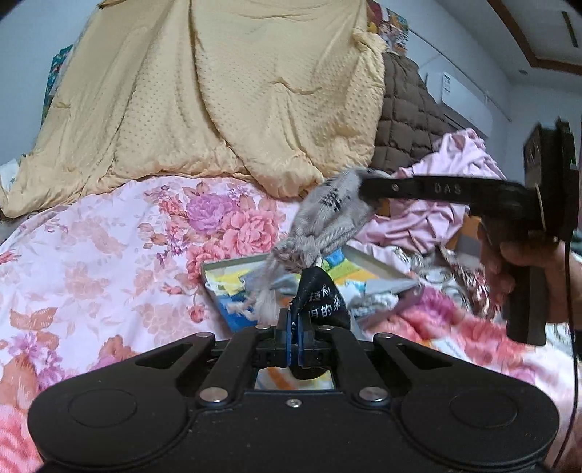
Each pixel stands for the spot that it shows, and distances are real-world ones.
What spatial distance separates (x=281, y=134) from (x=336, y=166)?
250mm

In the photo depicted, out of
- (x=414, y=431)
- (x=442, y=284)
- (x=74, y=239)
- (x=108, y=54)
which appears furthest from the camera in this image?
(x=108, y=54)

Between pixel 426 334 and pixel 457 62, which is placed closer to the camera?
pixel 426 334

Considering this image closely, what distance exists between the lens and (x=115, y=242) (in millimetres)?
435

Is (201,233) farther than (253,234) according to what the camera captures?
No

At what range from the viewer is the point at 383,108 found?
781 mm

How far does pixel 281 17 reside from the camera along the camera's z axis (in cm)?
87.5

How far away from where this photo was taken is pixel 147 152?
610mm

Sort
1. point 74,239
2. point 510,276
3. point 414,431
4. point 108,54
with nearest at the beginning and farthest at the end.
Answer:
point 414,431 → point 510,276 → point 74,239 → point 108,54

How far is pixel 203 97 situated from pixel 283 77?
342 mm

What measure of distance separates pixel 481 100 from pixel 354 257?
2.330m

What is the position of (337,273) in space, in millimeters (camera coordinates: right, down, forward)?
(93, 49, 581)

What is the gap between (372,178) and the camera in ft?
0.691

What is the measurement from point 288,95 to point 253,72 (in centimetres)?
16.6

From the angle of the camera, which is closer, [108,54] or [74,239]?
[74,239]

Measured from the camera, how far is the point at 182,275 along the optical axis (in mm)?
458

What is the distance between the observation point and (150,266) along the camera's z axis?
1.416 feet

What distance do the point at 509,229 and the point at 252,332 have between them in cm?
19.9

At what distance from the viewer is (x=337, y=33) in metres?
0.917

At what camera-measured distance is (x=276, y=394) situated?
6.2 cm

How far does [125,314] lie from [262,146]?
0.623 metres

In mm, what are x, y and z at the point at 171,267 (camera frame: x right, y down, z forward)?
(-225, 31, 462)

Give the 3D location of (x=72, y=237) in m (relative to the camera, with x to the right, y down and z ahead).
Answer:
(-0.377, -0.023, 0.349)
